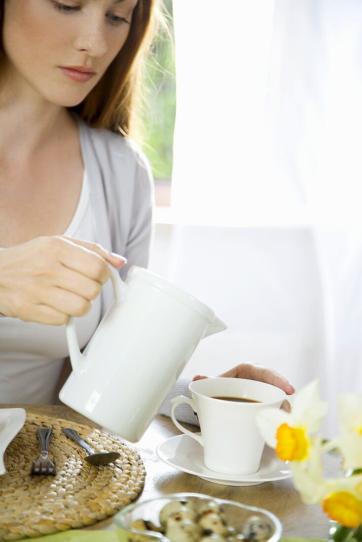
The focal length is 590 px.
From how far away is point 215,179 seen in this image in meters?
2.16

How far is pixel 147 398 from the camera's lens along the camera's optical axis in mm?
626

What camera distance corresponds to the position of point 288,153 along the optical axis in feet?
6.90

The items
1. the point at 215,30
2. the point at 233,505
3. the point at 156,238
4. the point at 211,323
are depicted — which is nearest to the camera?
the point at 233,505

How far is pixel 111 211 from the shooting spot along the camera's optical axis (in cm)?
126

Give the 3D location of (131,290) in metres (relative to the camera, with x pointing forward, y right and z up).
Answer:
(0.62, -0.05, -0.02)

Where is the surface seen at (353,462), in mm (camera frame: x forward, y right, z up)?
(404, 119, -132)

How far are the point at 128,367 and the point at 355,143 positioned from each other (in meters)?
1.63

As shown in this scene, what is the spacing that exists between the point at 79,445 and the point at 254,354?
1.57 meters

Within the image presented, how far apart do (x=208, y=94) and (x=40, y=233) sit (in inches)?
45.8

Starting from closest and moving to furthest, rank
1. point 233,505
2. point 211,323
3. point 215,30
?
point 233,505
point 211,323
point 215,30

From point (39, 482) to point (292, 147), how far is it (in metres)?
1.69

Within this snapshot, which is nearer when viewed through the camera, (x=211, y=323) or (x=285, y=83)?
(x=211, y=323)

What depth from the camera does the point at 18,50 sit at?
3.36 ft

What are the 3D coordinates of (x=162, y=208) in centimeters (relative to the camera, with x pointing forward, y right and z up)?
(271, -9, 29)

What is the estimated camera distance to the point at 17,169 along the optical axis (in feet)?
3.92

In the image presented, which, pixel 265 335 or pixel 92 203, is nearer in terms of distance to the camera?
pixel 92 203

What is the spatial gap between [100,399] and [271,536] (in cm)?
24

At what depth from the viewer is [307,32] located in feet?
6.48

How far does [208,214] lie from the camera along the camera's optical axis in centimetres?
221

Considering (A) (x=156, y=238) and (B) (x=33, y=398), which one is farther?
(A) (x=156, y=238)

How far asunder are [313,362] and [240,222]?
60cm

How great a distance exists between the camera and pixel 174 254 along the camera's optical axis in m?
2.25
